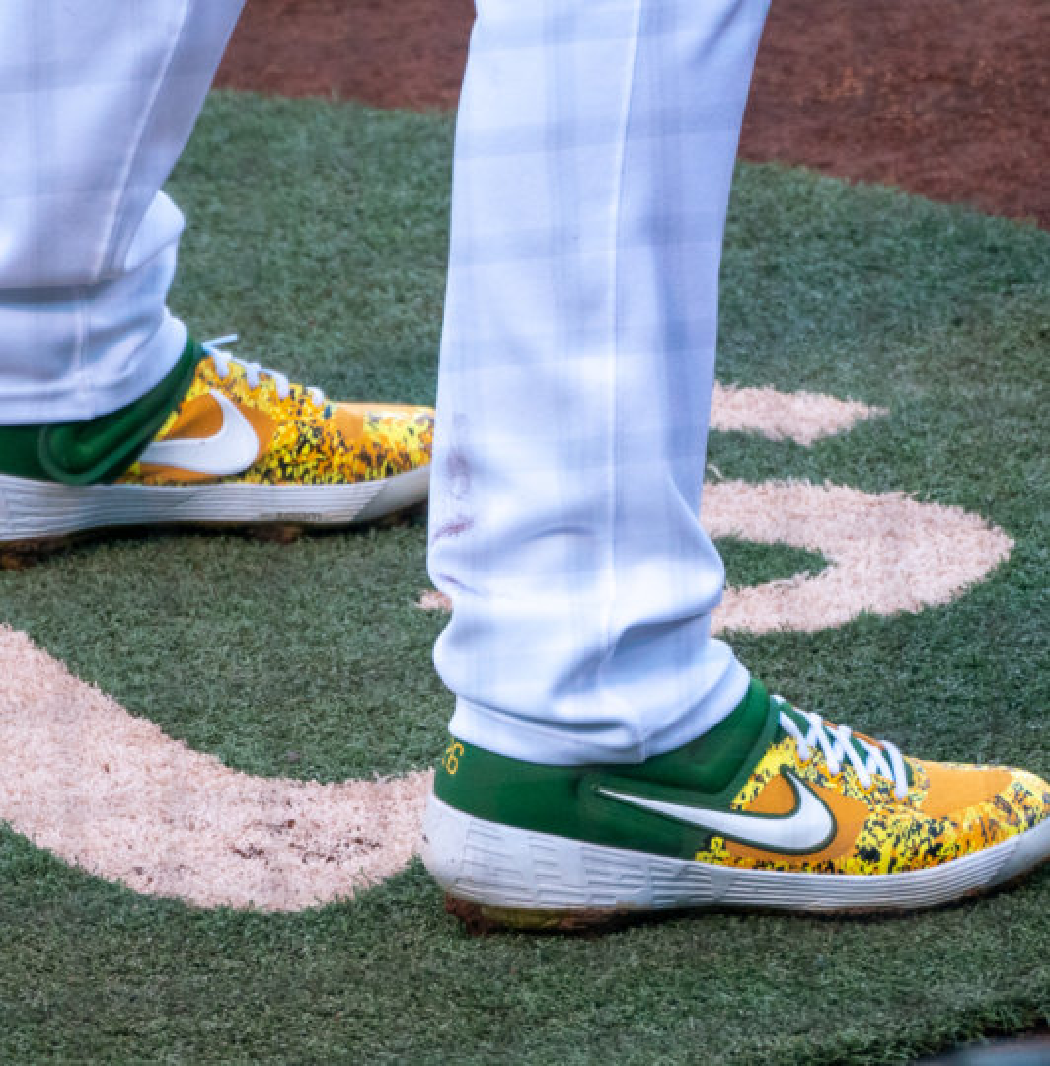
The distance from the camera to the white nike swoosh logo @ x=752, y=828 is 48.4 in.
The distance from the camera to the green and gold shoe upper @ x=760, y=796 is 48.5 in.
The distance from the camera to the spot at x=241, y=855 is 51.7 in.
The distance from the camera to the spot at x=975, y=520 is 65.3 in.
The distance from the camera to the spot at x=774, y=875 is 48.6 in.
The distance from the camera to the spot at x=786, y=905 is 48.9 in.
